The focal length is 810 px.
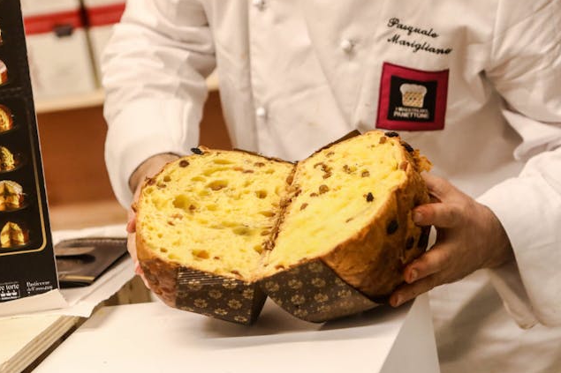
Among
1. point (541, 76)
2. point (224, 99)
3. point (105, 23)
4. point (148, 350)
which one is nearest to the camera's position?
point (148, 350)

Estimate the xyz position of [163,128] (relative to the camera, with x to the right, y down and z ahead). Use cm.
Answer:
(-16, -8, 114)

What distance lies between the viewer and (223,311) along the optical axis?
779 millimetres

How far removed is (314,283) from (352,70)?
1.20 ft

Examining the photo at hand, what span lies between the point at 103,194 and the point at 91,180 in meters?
0.06

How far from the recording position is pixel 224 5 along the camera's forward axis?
3.76ft

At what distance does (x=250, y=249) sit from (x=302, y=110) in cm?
33

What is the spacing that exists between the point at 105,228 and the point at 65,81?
32.6 inches

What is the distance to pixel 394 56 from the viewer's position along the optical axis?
0.98m

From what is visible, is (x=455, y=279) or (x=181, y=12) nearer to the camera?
(x=455, y=279)

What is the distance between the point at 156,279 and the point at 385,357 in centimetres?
24

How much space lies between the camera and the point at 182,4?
4.05ft

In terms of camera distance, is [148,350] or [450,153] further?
[450,153]

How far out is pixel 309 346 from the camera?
0.74 meters

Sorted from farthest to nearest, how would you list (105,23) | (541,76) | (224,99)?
(105,23), (224,99), (541,76)

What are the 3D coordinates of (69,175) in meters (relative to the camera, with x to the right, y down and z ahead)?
(-0.64, -0.03, 2.47)

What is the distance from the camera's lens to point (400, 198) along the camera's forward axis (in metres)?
0.73

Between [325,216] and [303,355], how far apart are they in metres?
0.13

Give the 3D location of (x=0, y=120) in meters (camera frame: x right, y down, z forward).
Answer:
(-0.31, -0.07, 0.90)

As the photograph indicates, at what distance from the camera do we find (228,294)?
2.49 feet

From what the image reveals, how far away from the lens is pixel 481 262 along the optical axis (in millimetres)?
846

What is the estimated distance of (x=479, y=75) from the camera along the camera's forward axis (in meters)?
0.99
